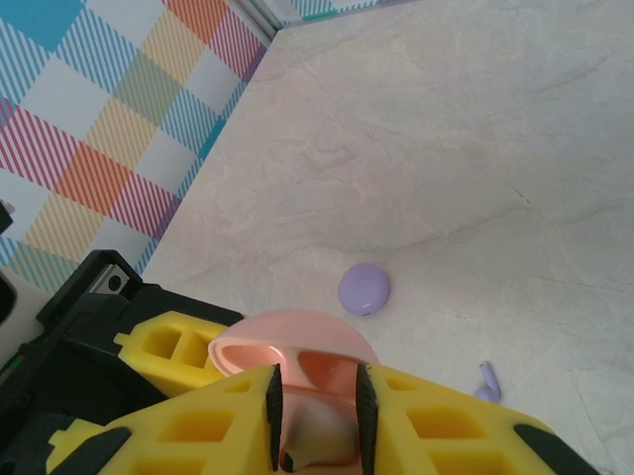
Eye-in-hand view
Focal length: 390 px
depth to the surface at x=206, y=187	25in.
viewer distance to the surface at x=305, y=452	4in.
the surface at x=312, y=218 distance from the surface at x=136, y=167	15in.
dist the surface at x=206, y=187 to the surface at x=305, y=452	23in.
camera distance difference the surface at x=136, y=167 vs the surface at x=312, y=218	8in.
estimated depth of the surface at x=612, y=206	11in.
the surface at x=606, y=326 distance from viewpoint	10in.
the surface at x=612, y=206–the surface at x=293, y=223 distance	12in.
